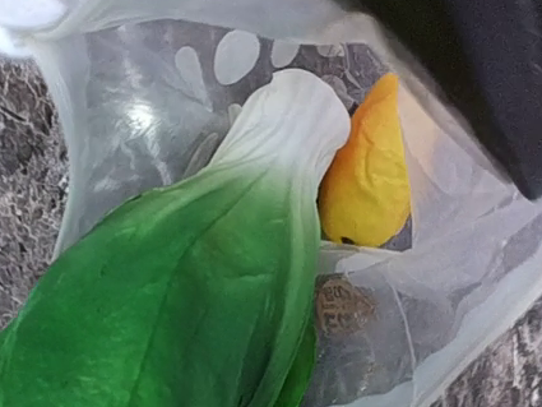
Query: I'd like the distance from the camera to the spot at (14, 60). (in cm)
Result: 20.2 centimeters
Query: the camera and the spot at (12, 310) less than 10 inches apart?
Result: yes
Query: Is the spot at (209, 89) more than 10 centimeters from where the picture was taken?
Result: yes
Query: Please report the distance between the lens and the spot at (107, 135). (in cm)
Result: 20.1 centimeters
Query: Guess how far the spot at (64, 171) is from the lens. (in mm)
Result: 202 millimeters
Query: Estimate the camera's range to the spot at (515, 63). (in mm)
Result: 44 millimeters
